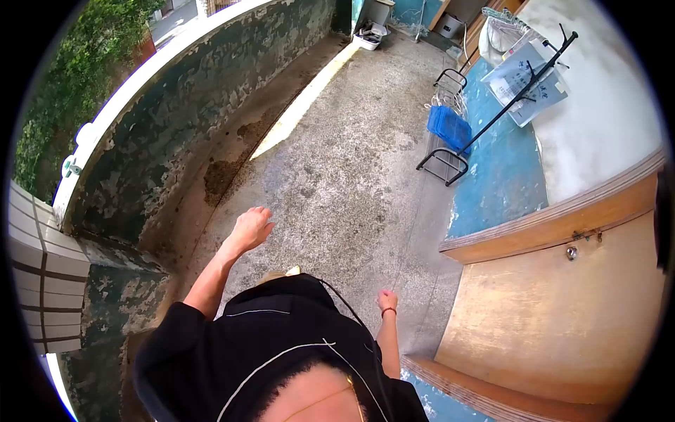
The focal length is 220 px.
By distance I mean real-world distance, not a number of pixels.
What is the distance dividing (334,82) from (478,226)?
187.9 cm

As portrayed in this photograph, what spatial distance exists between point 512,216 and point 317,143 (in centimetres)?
147.7

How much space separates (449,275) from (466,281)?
151 millimetres

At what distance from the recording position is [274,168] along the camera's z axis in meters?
1.498

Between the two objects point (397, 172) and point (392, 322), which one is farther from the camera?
point (397, 172)

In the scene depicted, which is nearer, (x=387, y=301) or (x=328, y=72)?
(x=387, y=301)

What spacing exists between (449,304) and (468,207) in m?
0.768

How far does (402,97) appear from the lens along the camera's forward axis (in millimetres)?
2064

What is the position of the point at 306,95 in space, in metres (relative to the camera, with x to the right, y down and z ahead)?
(-0.320, -1.126, 1.725)

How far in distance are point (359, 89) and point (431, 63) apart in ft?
5.839

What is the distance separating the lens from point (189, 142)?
1133 millimetres

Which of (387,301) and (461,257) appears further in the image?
(461,257)

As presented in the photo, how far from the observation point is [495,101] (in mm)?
1500

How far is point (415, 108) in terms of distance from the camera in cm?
204.3

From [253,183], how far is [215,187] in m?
0.289

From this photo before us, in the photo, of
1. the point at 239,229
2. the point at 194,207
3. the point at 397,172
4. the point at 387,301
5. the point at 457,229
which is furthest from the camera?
the point at 397,172

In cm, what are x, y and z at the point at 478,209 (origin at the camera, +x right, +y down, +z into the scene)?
(98.5, -6.9, 133.1)

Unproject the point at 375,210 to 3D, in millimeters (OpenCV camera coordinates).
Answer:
(249, -63, 1578)

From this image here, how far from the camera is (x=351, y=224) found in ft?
4.935

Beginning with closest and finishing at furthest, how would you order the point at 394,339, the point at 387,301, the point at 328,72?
the point at 394,339 → the point at 387,301 → the point at 328,72

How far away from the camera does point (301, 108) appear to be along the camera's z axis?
169.0 centimetres

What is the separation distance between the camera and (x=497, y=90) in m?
0.849

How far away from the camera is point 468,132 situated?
1690 mm
